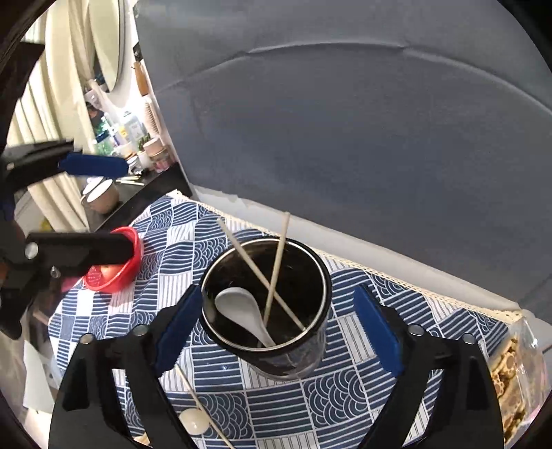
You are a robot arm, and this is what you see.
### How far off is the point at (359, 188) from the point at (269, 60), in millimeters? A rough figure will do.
From the point at (269, 60) to the point at (359, 188) it is 225mm.

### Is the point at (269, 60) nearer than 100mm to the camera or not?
no

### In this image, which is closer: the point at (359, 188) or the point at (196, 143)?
Between the point at (359, 188) and the point at (196, 143), the one that comes first in depth is the point at (359, 188).

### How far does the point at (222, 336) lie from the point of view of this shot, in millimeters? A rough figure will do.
Seen from the camera, the point at (222, 336) lies at a depth of 133mm.

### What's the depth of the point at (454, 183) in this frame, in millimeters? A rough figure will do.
The point at (454, 183) sits 186mm from the camera.

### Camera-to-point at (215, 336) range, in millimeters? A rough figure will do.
The camera's distance to the point at (215, 336) comes out to 134mm.

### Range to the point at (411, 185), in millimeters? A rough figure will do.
From the viewpoint of this photo, the point at (411, 185) is 232mm away.

